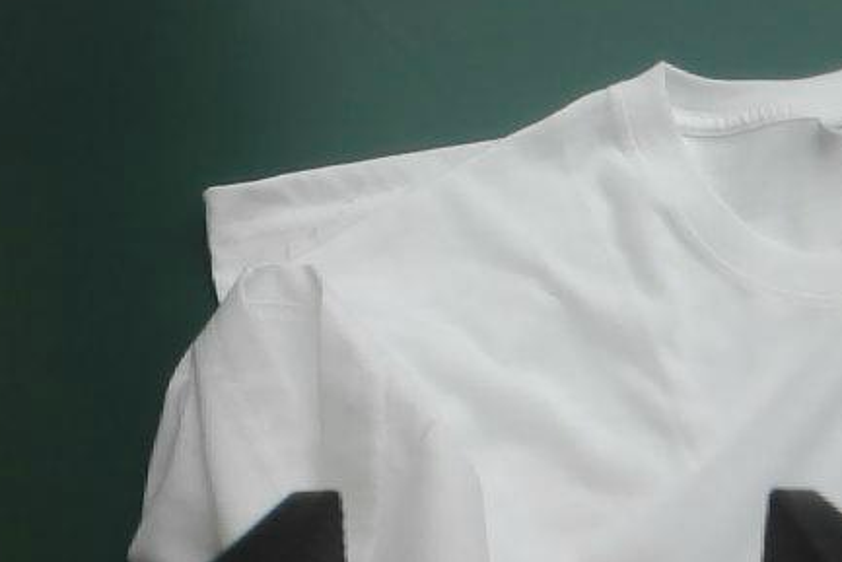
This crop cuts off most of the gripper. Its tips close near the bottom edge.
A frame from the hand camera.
lateral gap from the gripper to the sleeve at x=290, y=399 ... 9.3 centimetres left
jaw tips to the sleeve at x=290, y=399 forward along the approach axis ... 20.7 centimetres
